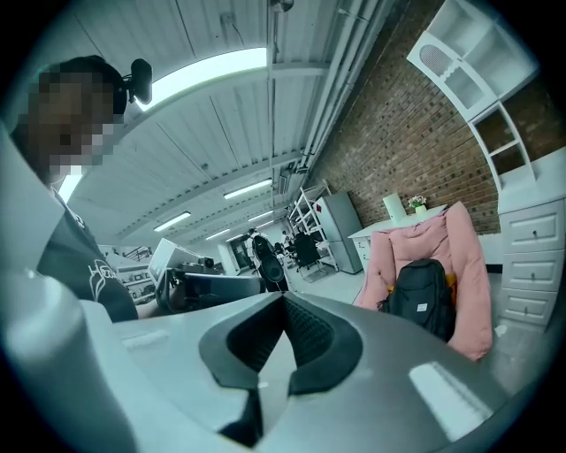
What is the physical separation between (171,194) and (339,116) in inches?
138.01

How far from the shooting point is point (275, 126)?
1962mm

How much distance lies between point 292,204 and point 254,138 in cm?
261.8

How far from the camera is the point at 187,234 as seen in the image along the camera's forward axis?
4135 mm

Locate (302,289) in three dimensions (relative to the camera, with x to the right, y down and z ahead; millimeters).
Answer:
(418, 1319, 2546)

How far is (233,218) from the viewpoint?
4.516 m

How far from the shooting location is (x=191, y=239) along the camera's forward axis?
4552 millimetres

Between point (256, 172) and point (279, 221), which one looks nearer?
point (256, 172)

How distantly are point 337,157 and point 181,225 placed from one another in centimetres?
480.3

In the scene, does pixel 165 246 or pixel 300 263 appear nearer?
pixel 165 246

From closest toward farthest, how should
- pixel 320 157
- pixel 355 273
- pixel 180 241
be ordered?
pixel 355 273 → pixel 320 157 → pixel 180 241

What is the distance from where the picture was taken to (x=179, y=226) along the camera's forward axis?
12.600 ft

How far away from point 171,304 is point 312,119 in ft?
9.241

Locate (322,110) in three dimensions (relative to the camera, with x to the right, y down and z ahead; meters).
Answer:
(0.551, -1.590, 1.456)

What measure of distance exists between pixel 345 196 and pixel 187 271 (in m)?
2.553

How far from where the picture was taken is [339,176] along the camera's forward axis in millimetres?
2413

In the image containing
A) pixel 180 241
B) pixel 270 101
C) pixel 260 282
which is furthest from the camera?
pixel 180 241

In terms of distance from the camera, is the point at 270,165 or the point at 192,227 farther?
the point at 192,227

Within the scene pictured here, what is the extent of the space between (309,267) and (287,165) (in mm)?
2897

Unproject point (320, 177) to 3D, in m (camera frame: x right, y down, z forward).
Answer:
(0.931, -1.171, 3.078)

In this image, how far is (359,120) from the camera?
4.578 ft

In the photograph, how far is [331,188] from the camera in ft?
9.394

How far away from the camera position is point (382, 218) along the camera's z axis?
5.785ft
